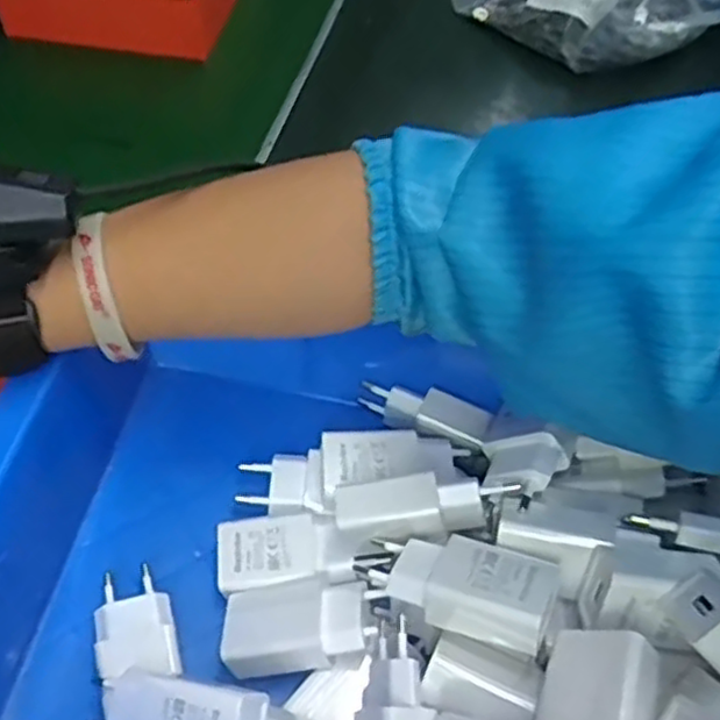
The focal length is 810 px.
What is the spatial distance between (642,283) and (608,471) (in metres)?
0.15

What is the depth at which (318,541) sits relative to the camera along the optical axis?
1.255ft

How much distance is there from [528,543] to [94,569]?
21.3 cm

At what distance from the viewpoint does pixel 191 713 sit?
0.989ft

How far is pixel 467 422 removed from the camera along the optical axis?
0.41 metres

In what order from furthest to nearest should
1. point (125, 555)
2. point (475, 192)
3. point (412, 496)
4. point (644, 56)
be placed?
point (644, 56) > point (125, 555) > point (412, 496) > point (475, 192)

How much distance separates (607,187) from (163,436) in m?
0.27

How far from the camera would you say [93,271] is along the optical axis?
0.32m

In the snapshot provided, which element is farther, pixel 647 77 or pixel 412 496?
pixel 647 77

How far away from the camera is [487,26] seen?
658 mm

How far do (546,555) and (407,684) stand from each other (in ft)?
0.26

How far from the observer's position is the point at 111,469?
0.42 metres

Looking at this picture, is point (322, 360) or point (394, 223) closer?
point (394, 223)

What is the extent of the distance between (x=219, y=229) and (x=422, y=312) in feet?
0.30

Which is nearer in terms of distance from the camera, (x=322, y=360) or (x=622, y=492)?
(x=622, y=492)

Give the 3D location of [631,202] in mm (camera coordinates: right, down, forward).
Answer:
(86, -50, 265)

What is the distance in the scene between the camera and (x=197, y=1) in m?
0.63

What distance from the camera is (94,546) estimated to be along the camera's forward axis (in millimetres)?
401

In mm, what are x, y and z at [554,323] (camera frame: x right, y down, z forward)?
(68, -12, 289)

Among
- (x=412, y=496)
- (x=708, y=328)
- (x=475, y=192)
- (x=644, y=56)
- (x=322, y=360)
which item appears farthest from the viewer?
(x=644, y=56)

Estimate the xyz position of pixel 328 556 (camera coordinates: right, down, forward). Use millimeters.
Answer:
(-15, 94, 379)

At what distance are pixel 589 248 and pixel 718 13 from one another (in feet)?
1.53

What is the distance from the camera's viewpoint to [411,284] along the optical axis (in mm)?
333
